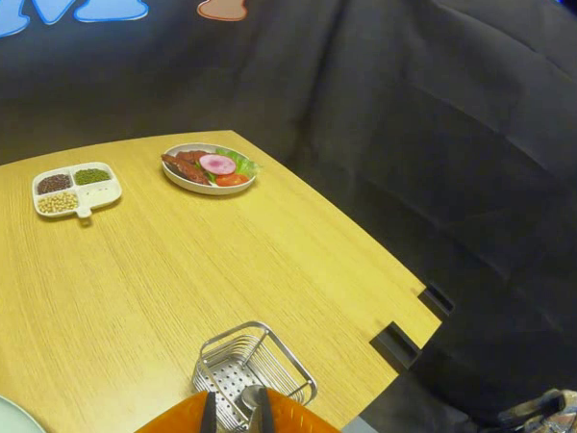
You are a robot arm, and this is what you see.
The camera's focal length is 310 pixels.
The z-distance from the camera to the surface at 356,381 is 35cm.
The estimated depth of the surface at 192,276 from the camera is 42cm.
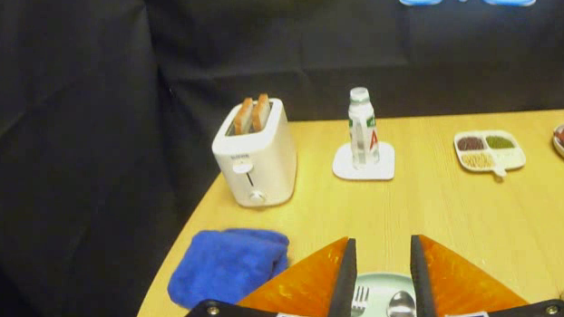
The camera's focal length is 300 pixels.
The z-distance from the camera to the wooden table near 526,220 is 39cm.
The estimated depth of the divided tray near 490,151 from the camera is 56cm.
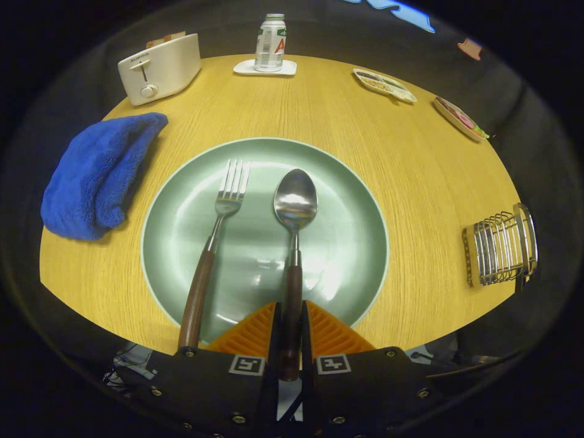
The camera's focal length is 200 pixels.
The z-distance from the camera to the pale green plate near 350,243 is 16cm.
The estimated depth of the spoon near 294,243 from the camera is 15cm.
